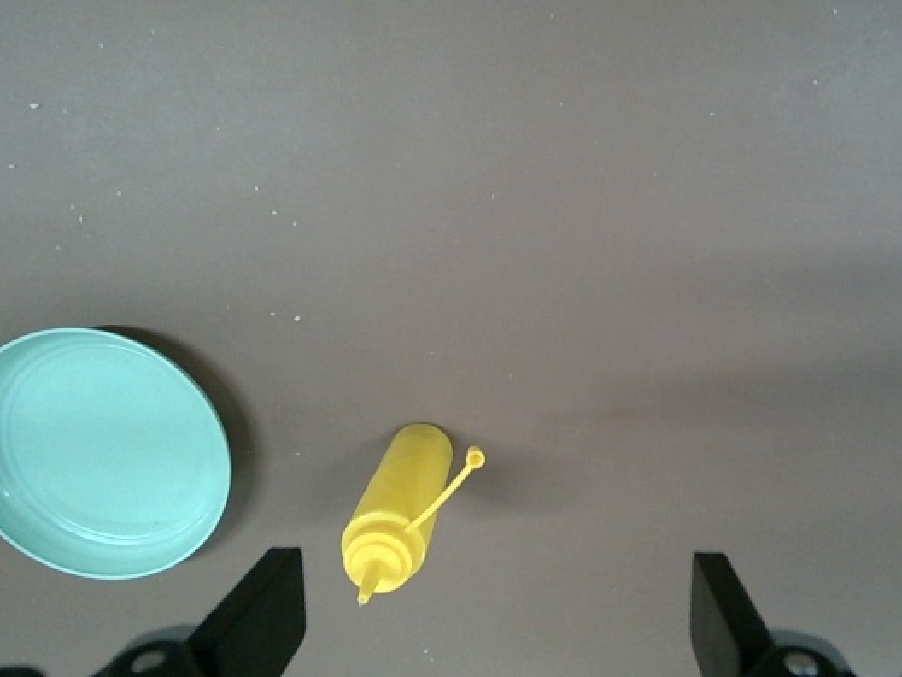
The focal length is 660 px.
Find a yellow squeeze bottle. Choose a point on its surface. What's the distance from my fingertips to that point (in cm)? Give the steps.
Where the fingertips would meet: pixel (504, 564), depth ≈ 16.4 cm
Yellow squeeze bottle: pixel (390, 530), depth ≈ 36.7 cm
Forward = object depth − fingertip depth = 36.7 − 16.4 = 20.3 cm
Right of the fingertips ≈ -7.7 cm
Down from the fingertips ≈ 5.5 cm
Straight-line distance = √(forward² + right² + down²) = √(20.3² + (-7.7)² + 5.5²) = 22.4 cm
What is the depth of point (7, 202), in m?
0.463
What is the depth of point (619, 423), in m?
0.498
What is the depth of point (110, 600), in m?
0.537
